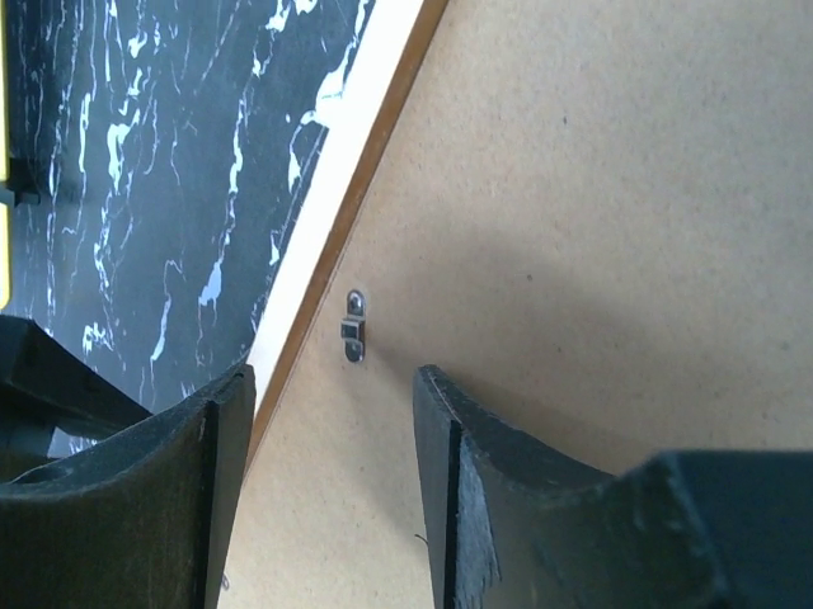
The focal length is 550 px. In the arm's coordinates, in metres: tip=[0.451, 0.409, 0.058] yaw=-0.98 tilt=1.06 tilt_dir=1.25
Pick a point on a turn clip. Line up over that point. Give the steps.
Turn clip: pixel (357, 324)
Spot straight below the gripper: (398, 361)
Error right in the picture ≈ -0.016 m
Error up in the picture ≈ 0.010 m
Picture right, in the arm's axes = (cos(yaw), sin(yaw)) = (cos(-0.98), sin(-0.98)) = (0.557, -0.830)
Picture up, in the arm's axes = (-sin(yaw), cos(yaw)) = (0.830, 0.557)
Move = error right × picture right + error up × picture up = -0.016 × (0.557, -0.830) + 0.010 × (0.830, 0.557) = (-0.001, 0.019) m
Goal = tip + move = (0.451, 0.409) + (-0.001, 0.019) = (0.450, 0.428) m
Length of the move = √((-0.001)² + 0.019²) = 0.019 m
Already lined up (within 0.02 m)? 0.019 < 0.02, so yes
